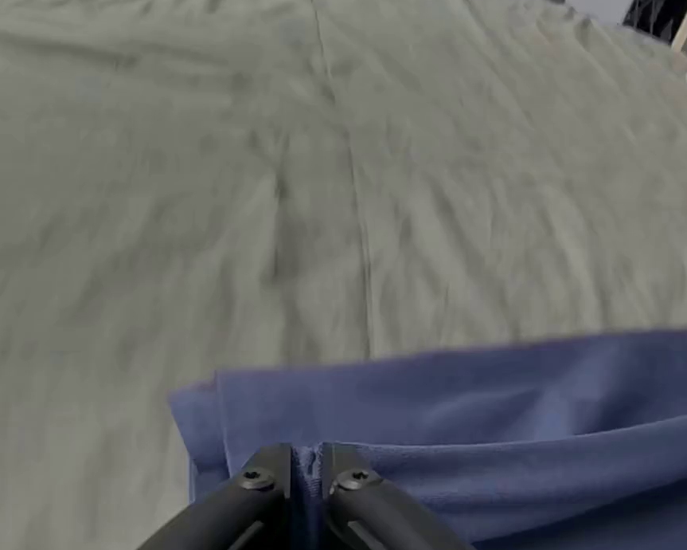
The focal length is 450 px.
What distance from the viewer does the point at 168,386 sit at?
197 mm

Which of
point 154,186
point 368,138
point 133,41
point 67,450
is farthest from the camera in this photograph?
point 133,41

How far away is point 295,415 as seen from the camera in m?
0.189

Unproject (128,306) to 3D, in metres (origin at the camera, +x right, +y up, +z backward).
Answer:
(-0.111, -0.017, -0.217)

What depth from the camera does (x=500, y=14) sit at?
696 millimetres

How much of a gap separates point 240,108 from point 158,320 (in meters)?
0.205

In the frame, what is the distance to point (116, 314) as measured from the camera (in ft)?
0.697

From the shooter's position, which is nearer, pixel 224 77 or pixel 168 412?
pixel 168 412

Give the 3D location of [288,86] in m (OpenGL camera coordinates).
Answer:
(-0.047, 0.168, -0.380)

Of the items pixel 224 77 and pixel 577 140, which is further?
pixel 577 140

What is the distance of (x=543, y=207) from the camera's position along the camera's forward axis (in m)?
0.344

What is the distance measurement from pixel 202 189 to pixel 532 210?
247mm

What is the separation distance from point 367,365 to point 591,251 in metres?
0.222

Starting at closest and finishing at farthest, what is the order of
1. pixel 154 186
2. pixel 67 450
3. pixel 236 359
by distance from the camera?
pixel 67 450, pixel 236 359, pixel 154 186

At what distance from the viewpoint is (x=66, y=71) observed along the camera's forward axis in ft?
1.131

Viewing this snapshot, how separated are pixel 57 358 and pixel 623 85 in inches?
32.04

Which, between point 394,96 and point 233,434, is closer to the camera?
point 233,434

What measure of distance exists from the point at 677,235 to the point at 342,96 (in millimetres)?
355

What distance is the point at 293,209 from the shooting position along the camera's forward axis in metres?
0.284

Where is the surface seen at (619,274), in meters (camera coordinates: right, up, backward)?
(0.216, -0.002, -0.315)

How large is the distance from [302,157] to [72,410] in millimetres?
225

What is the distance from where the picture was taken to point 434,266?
0.911ft

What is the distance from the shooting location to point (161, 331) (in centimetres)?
21.3
